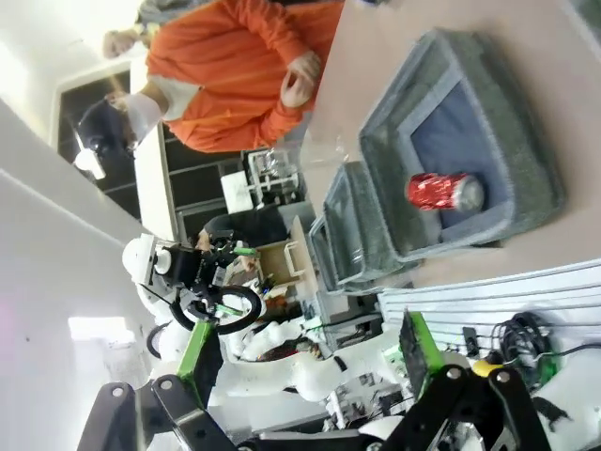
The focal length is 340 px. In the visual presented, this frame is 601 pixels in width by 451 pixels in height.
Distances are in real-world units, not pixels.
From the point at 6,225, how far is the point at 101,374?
143.8 cm

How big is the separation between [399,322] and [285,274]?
1.961m

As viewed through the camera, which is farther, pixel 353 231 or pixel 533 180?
pixel 353 231

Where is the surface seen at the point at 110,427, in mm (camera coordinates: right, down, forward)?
(-51, 53, 71)

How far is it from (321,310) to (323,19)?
206.0 centimetres

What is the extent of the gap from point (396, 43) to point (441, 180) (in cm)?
25.0

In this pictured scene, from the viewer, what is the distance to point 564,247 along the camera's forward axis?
280 mm

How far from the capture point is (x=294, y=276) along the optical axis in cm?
300.4

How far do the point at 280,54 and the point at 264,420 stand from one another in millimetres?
5858

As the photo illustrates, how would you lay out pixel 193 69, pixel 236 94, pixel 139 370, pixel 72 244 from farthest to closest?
pixel 139 370 → pixel 72 244 → pixel 236 94 → pixel 193 69

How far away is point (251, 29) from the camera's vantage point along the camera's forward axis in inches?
32.44

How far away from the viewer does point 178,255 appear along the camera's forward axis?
53.3 cm

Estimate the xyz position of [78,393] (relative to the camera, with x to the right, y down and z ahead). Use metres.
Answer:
(-1.596, 1.150, 1.881)

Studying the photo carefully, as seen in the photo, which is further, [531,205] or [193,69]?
[193,69]

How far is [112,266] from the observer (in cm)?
325.3

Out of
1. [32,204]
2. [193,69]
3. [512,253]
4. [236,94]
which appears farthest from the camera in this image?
[32,204]

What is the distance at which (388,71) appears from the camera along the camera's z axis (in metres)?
0.544

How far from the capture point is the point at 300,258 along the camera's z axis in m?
2.848

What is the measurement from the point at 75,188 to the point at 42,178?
1.978 ft

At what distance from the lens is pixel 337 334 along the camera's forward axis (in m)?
2.494

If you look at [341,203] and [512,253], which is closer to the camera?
[512,253]

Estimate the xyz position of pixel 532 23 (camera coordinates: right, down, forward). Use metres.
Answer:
(0.228, -0.206, 0.232)

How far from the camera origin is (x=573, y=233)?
266 mm
